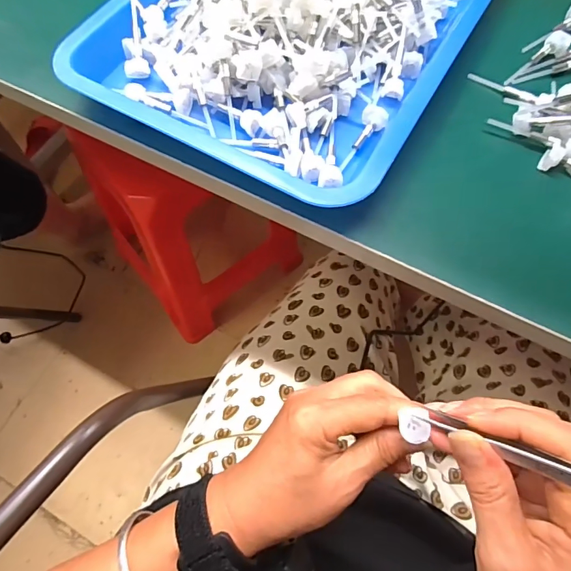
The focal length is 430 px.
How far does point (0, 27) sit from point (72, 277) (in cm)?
70.2

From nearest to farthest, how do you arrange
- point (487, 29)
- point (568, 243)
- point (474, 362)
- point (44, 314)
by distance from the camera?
point (568, 243) < point (487, 29) < point (474, 362) < point (44, 314)

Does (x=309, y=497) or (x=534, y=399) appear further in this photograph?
(x=534, y=399)

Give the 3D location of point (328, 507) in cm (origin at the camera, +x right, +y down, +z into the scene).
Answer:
(2.4, 12.4, 24.0)

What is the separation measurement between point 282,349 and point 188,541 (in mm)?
260

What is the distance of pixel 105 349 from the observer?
40.53 inches

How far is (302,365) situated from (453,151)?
0.858 ft

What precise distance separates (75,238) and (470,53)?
95.3cm

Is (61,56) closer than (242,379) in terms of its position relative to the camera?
Yes

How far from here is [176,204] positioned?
633mm

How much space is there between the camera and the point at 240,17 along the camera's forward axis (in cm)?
30.9

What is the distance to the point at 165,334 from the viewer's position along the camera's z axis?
108.3cm

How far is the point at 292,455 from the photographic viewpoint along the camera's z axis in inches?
9.36

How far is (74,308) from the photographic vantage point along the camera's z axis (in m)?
1.051

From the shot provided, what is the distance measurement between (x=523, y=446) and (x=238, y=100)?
289 mm

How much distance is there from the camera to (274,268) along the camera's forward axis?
1.032 meters

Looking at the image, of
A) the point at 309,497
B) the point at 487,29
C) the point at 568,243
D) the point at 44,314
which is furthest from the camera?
the point at 44,314

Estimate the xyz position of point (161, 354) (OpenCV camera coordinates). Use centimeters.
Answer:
(-31.3, 17.6, 107.6)

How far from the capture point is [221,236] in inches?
36.50

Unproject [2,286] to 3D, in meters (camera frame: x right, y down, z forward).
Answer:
(-0.600, 0.002, 0.894)

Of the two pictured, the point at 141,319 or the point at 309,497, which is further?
the point at 141,319

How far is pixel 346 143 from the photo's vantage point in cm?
31.6

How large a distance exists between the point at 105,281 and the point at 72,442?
0.787 metres
